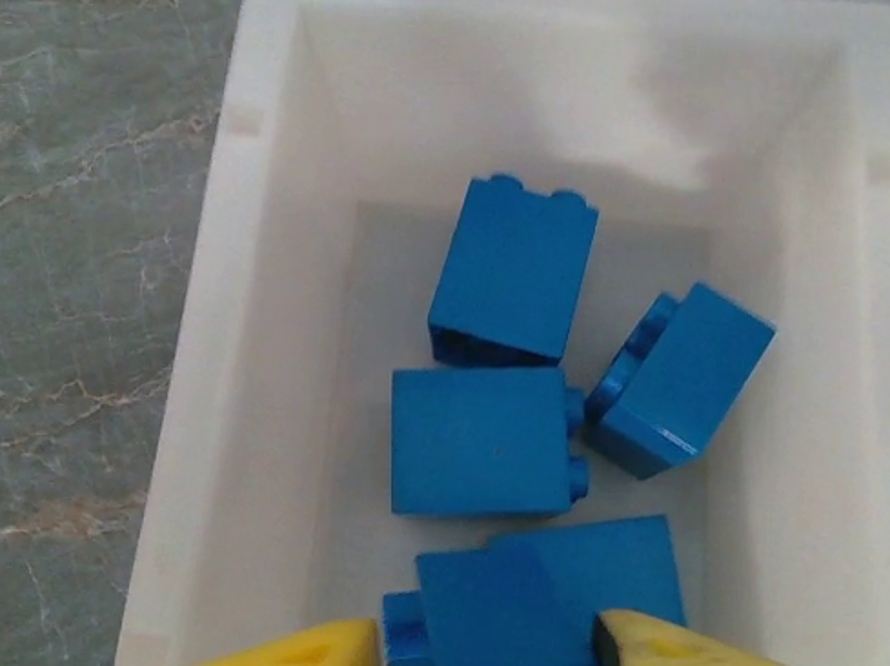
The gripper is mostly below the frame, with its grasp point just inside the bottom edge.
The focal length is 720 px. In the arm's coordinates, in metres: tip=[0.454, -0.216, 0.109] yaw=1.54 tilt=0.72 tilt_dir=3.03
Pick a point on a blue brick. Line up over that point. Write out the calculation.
Blue brick: pixel (506, 626)
Spot straight below the gripper: (478, 652)
Offset right in the image ≈ 0.004 m
Offset up in the image ≈ 0.003 m
Image right, in the arm's axes = (cos(yaw), sin(yaw)) = (cos(1.54), sin(1.54)) = (0.031, 1.000)
Image up, in the arm's axes = (-sin(yaw), cos(yaw)) = (-1.000, 0.031)
Move = offset right · image right + offset up · image up = 0.004 · (0.031, 1.000) + 0.003 · (-1.000, 0.031) = (-0.003, 0.004) m
Target = tip + move = (0.454, -0.216) + (-0.003, 0.004) = (0.451, -0.212) m
Distance to move = √((-0.003)² + 0.004²) = 0.005 m
Lined up before moving (within 0.02 m)? 0.005 < 0.02, so yes
